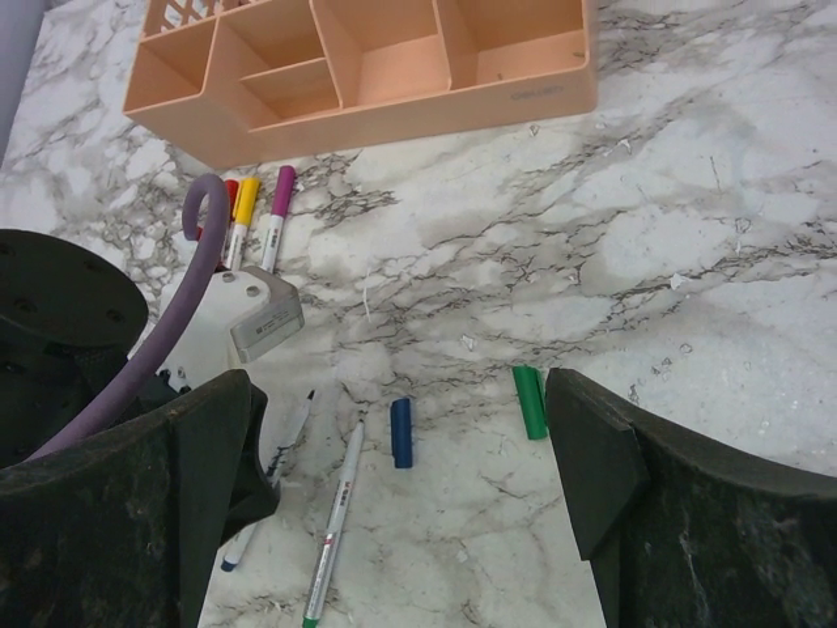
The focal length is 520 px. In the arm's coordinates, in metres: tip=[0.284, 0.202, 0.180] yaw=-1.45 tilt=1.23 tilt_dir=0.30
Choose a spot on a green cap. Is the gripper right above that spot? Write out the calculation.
Green cap: pixel (527, 376)
Spot straight below the gripper: (529, 425)
Gap right in the image ≈ 0.001 m
Gap up in the image ≈ 0.026 m
Image right, in the arm's axes = (cos(yaw), sin(yaw)) = (cos(-1.45), sin(-1.45)) = (0.121, -0.993)
Image up, in the arm's axes = (-sin(yaw), cos(yaw)) = (0.993, 0.121)
Move = gap right * image right + gap up * image up = 0.001 * (0.121, -0.993) + 0.026 * (0.993, 0.121) = (0.026, 0.002) m
New position = tip + move = (0.284, 0.202) + (0.026, 0.002) = (0.310, 0.204) m
Length of the move = sqrt(0.026^2 + 0.002^2) = 0.026 m
Lined up (within 0.02 m)? 0.026 >= 0.02, so no
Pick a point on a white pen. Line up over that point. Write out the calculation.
White pen: pixel (301, 415)
Spot straight below the gripper: (529, 425)
Gap right in the image ≈ -0.159 m
Gap up in the image ≈ 0.015 m
Image right, in the arm's axes = (cos(yaw), sin(yaw)) = (cos(-1.45), sin(-1.45)) = (0.121, -0.993)
Image up, in the arm's axes = (-sin(yaw), cos(yaw)) = (0.993, 0.121)
Move = gap right * image right + gap up * image up = -0.159 * (0.121, -0.993) + 0.015 * (0.993, 0.121) = (-0.004, 0.160) m
New position = tip + move = (0.284, 0.202) + (-0.004, 0.160) = (0.280, 0.362) m
Length of the move = sqrt((-0.004)^2 + 0.160^2) = 0.160 m
Lined up already (within 0.02 m)? 0.160 >= 0.02, so no
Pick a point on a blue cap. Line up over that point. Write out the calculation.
Blue cap: pixel (399, 411)
Spot straight below the gripper: (529, 425)
Gap right in the image ≈ -0.078 m
Gap up in the image ≈ 0.012 m
Image right, in the arm's axes = (cos(yaw), sin(yaw)) = (cos(-1.45), sin(-1.45)) = (0.121, -0.993)
Image up, in the arm's axes = (-sin(yaw), cos(yaw)) = (0.993, 0.121)
Move = gap right * image right + gap up * image up = -0.078 * (0.121, -0.993) + 0.012 * (0.993, 0.121) = (0.002, 0.079) m
New position = tip + move = (0.284, 0.202) + (0.002, 0.079) = (0.286, 0.281) m
Length of the move = sqrt(0.002^2 + 0.079^2) = 0.079 m
Lined up already (within 0.02 m)? 0.079 >= 0.02, so no
